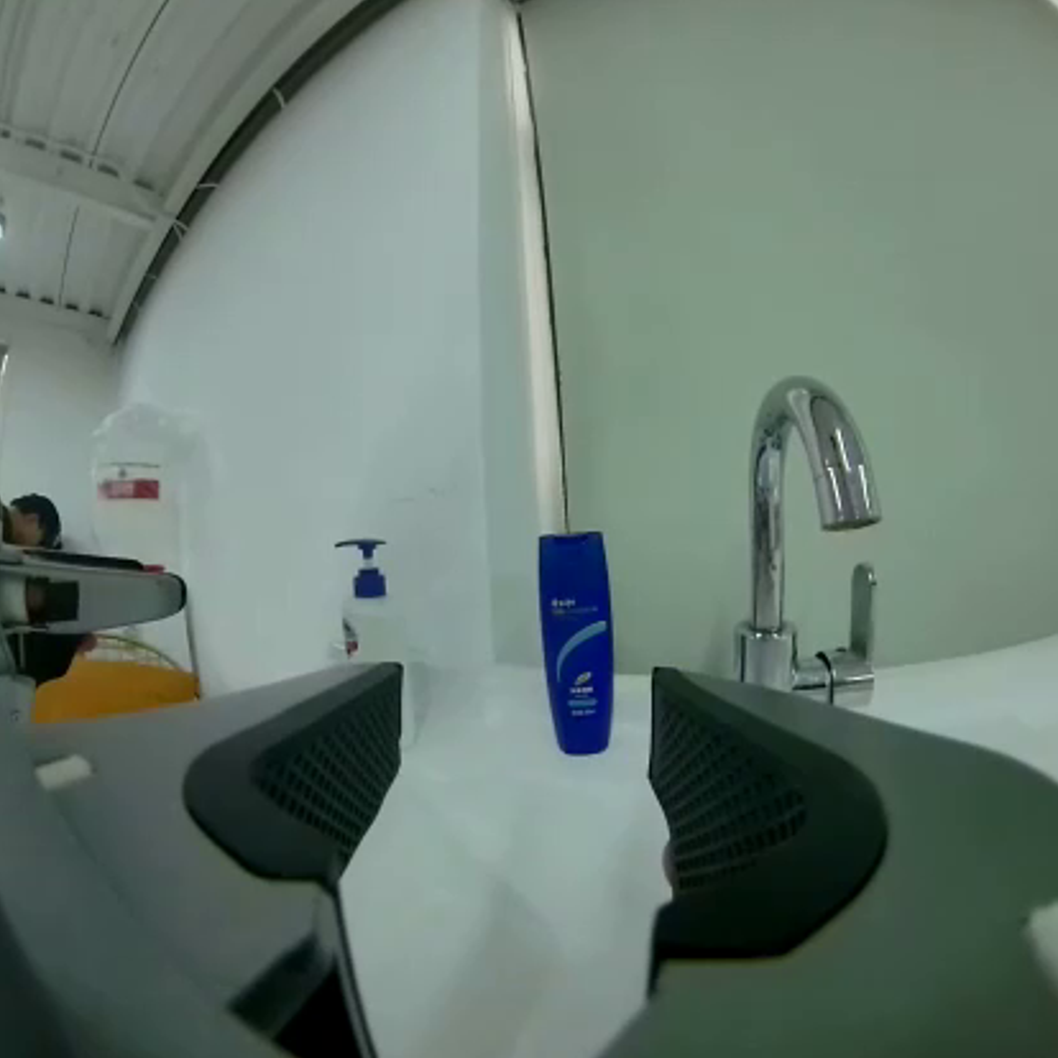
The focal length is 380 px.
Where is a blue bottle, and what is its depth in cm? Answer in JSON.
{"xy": [576, 645], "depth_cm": 27.6}
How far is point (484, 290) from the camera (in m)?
0.446
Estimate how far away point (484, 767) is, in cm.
27.4
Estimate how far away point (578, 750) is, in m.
0.273
